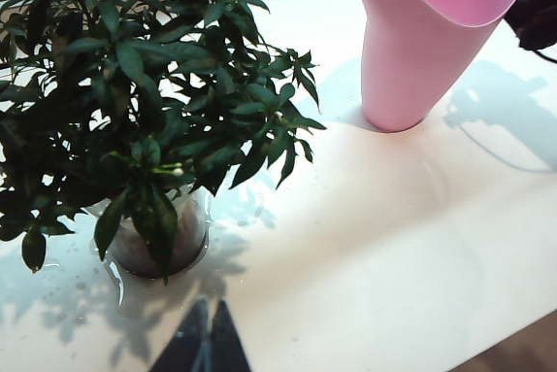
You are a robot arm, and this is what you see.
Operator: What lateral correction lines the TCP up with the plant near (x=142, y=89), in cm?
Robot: left by 4 cm
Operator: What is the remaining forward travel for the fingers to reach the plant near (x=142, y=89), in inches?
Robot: 5 in
